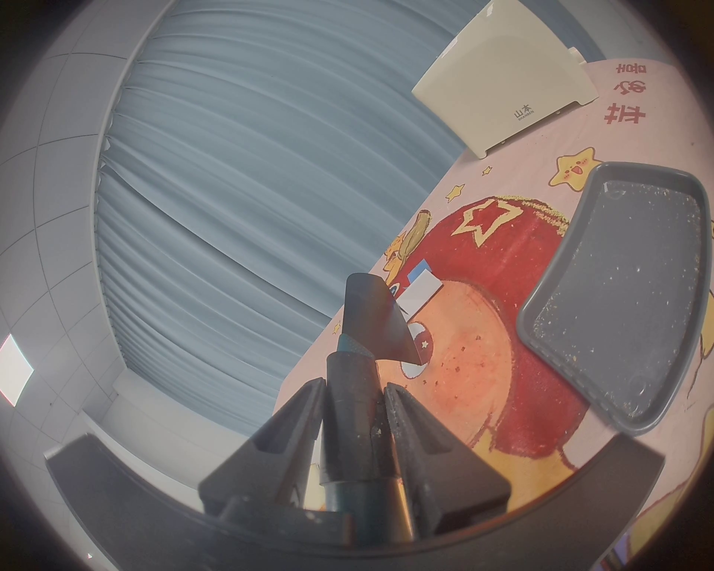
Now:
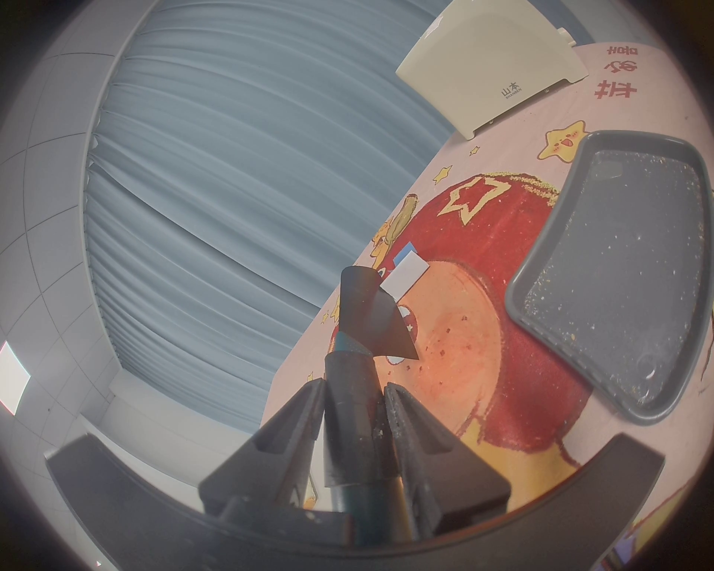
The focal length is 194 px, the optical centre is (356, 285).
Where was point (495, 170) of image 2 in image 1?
[508, 194]
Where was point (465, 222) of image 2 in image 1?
[479, 244]
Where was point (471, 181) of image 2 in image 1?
[484, 203]
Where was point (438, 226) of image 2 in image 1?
[453, 246]
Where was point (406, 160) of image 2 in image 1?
[416, 172]
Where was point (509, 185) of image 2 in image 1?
[521, 210]
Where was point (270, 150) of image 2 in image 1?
[283, 160]
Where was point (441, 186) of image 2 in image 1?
[454, 205]
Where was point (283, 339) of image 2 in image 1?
[291, 346]
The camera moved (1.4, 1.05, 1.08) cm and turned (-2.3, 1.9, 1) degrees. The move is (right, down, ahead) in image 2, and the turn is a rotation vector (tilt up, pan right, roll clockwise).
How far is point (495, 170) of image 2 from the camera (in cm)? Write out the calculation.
In image 1: (508, 194)
Lens distortion: too large to triangulate
Depth by eye ~ 16.2 cm
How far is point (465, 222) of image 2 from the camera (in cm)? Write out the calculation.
In image 1: (479, 244)
Lens distortion: too large to triangulate
Depth by eye ~ 17.7 cm
